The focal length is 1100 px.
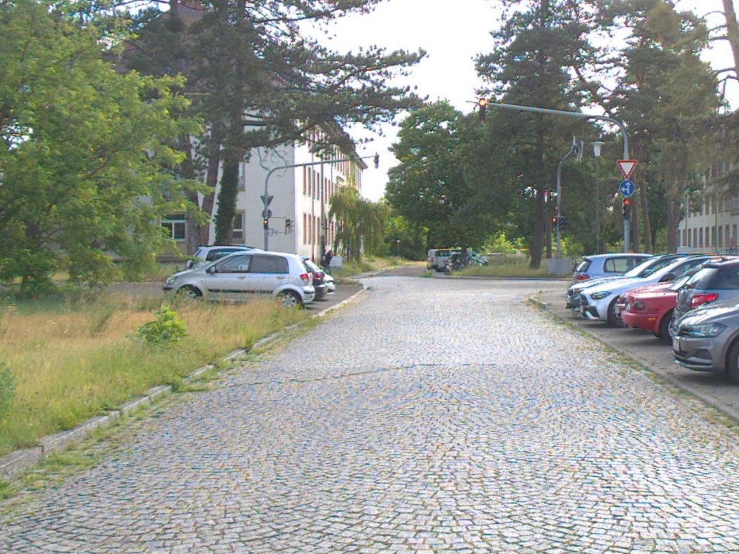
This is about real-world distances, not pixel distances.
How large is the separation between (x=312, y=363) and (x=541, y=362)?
3278 millimetres

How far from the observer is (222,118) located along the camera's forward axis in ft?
154

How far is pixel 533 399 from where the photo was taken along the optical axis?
37.7 feet

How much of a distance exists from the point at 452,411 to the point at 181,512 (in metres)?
4.22

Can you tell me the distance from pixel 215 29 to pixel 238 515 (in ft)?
139

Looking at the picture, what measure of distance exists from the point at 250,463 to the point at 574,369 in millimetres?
7151

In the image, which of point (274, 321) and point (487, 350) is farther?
point (274, 321)

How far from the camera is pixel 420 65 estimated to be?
4964cm

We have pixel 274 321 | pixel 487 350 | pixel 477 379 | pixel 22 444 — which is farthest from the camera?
pixel 274 321

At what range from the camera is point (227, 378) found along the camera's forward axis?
1462 cm

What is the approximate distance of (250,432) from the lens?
986 cm

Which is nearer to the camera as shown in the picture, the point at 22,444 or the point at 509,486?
the point at 509,486

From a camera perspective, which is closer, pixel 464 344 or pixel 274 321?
pixel 464 344

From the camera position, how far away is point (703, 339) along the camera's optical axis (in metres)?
13.2

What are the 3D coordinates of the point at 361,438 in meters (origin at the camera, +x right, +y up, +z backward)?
(-0.05, -1.26, -9.06)

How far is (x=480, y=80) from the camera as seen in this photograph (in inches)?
2785

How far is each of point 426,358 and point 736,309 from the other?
459 cm

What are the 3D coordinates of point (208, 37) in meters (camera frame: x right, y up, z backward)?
(-7.48, 10.68, -52.47)

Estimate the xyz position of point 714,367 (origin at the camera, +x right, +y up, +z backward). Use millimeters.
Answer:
(4187, -1049, -13073)

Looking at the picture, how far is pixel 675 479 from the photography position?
732 centimetres

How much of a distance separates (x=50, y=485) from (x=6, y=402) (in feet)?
3.35

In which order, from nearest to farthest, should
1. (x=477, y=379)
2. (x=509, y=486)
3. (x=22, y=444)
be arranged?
(x=509, y=486) → (x=22, y=444) → (x=477, y=379)

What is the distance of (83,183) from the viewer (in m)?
25.9
